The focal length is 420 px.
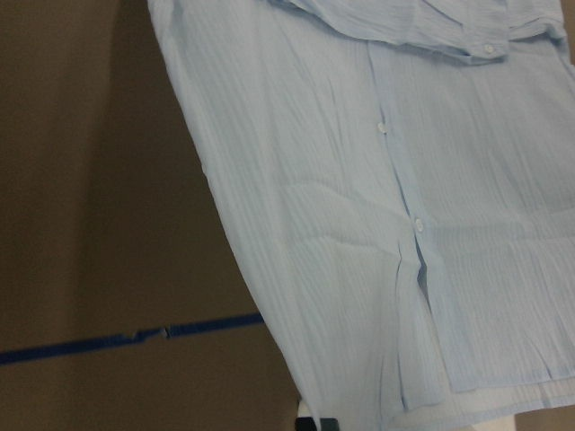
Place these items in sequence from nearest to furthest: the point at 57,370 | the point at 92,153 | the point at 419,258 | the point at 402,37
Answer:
the point at 57,370 → the point at 92,153 → the point at 419,258 → the point at 402,37

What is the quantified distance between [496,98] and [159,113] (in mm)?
367

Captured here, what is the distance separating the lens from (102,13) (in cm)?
35.4

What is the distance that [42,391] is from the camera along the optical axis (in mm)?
303

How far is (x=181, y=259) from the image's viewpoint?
35.0cm

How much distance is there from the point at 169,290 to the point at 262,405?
0.125m

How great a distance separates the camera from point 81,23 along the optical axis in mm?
348

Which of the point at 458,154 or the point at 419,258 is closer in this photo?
the point at 419,258

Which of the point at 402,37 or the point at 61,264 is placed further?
the point at 402,37

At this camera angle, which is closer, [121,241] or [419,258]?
[121,241]

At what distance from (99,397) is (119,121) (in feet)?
0.717

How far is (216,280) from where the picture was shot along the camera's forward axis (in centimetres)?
35.5

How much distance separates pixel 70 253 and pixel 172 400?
0.140 metres

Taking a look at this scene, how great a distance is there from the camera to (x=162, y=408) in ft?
1.077

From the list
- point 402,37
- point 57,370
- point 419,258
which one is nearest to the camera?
point 57,370

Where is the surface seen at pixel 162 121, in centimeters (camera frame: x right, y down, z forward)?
(-10.8, -8.3, 36.0)

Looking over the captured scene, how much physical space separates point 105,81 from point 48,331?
0.204 meters

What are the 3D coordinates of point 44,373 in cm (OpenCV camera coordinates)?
(-17.8, 11.4, 30.4)

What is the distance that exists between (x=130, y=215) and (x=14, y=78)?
0.452 ft

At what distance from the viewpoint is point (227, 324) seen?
1.157 feet

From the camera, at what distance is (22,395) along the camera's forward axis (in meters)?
0.298

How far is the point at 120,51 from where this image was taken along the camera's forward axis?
13.98 inches

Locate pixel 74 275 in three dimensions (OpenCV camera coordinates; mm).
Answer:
(-165, 44, 323)
